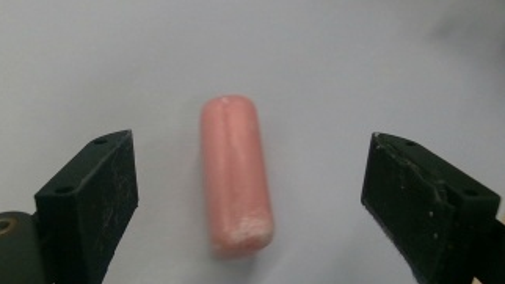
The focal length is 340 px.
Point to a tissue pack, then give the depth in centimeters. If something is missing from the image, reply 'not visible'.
not visible
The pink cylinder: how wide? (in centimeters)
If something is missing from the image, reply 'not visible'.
I'd put it at 3.1 cm.
